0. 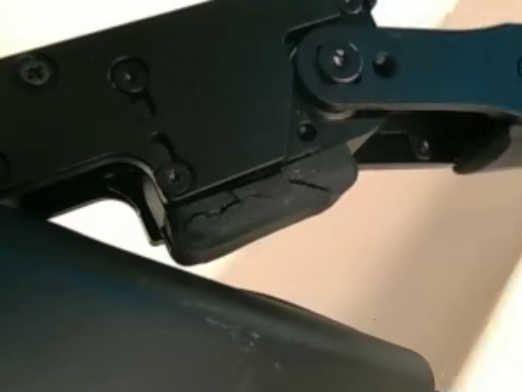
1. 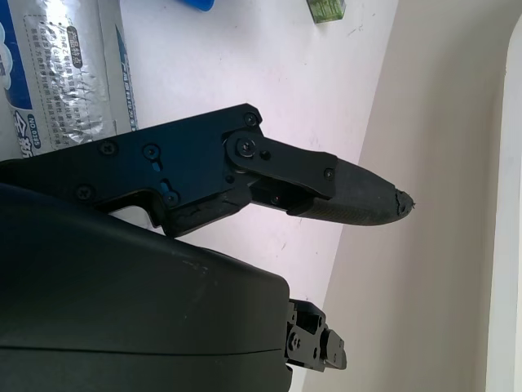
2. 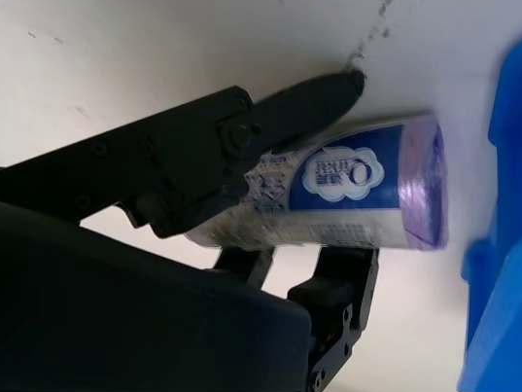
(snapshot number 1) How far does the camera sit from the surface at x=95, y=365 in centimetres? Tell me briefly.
Roughly 5.2cm from the viewpoint.
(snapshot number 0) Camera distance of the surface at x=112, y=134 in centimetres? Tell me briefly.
It's 7.9cm away.
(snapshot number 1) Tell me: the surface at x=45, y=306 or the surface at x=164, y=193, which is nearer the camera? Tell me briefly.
The surface at x=45, y=306 is the nearer one.
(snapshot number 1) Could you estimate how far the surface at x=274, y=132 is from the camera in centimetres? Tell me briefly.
Maybe 31.8cm.
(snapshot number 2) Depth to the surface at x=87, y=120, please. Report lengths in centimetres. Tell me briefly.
Looks like 21.5cm.
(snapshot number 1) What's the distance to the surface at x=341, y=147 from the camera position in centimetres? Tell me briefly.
49.4cm, roughly.
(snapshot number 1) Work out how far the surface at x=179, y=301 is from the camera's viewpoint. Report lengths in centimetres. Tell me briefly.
I'd say 6.4cm.
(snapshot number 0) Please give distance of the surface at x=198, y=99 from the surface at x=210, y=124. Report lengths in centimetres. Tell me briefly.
I get 0.3cm.
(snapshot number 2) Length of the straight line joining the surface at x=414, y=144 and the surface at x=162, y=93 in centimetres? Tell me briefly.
Somewhere around 11.6cm.
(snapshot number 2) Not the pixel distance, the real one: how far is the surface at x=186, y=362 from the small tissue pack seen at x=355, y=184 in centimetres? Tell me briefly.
About 8.0cm apart.
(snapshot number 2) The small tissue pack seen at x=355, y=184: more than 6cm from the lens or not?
Yes.
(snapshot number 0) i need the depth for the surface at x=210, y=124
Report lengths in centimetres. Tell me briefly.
I'd estimate 8.2cm.
